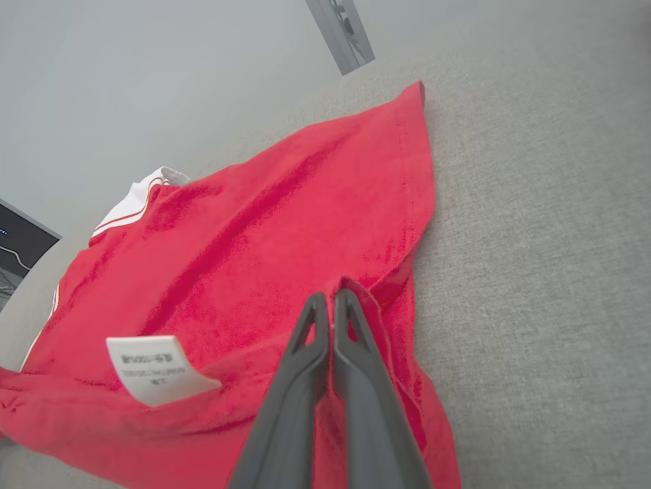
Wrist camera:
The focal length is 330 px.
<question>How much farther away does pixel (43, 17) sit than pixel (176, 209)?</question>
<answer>About 0.292 m further away.</answer>
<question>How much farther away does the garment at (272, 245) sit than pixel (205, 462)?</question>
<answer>About 0.078 m further away.</answer>
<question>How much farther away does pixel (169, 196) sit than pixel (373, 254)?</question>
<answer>About 0.145 m further away.</answer>
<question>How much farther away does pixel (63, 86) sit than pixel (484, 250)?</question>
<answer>About 0.539 m further away.</answer>
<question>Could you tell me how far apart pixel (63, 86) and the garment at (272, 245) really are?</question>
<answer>Approximately 0.765 m.</answer>
